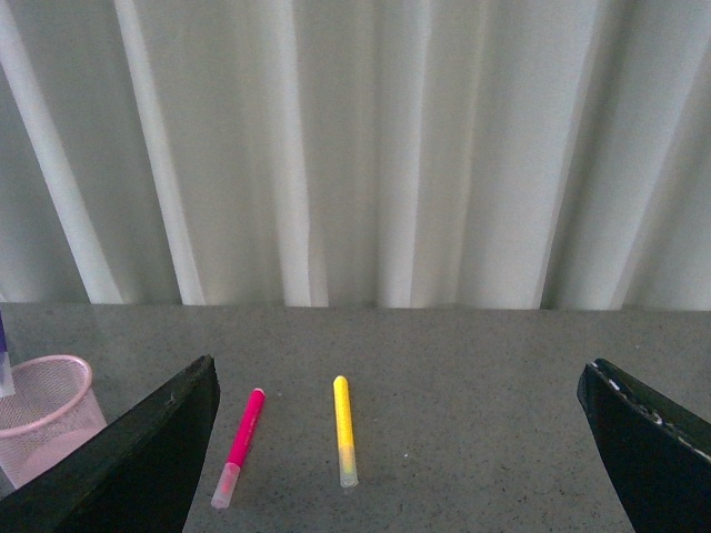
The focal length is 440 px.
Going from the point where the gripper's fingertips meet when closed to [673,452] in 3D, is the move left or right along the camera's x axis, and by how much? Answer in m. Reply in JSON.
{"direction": "right", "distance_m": 0.045}

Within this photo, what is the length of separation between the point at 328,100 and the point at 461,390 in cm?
36.9

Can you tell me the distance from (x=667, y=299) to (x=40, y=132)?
874 mm

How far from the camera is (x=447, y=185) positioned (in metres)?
0.575

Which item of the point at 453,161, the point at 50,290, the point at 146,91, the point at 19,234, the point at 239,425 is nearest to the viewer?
the point at 239,425

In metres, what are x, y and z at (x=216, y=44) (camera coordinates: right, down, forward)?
(-0.159, -0.259, 0.501)

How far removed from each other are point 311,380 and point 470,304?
292 millimetres

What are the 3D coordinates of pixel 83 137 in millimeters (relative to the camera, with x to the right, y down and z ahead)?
(-336, -167, 541)

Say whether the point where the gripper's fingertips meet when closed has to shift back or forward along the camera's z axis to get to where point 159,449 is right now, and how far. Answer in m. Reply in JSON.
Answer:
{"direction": "back", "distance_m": 0.024}

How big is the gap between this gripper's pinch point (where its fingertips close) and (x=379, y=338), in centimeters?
49.0

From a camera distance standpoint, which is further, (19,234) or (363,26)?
(19,234)

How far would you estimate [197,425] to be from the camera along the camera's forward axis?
89 millimetres

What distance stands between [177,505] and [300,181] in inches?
19.39

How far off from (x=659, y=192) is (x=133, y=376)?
681 millimetres

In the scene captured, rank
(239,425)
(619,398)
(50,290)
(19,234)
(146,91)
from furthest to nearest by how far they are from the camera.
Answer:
(50,290) → (19,234) → (146,91) → (239,425) → (619,398)

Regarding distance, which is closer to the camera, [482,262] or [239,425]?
[239,425]

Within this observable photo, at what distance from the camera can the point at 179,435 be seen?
8.2cm

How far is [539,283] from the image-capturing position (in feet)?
2.071

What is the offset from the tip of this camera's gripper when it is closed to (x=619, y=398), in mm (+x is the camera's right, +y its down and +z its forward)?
(43, 2, -16)

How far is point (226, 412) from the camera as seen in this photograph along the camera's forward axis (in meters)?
0.470

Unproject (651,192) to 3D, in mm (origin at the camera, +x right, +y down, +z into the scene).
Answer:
(365, -98, 540)

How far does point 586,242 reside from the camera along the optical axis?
61.4 centimetres

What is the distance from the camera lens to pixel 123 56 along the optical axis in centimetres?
52.0

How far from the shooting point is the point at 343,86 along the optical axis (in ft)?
1.708

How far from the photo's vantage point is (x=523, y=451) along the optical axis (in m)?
0.424

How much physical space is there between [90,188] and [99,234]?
6.5 centimetres

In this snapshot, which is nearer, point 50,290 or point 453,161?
point 453,161
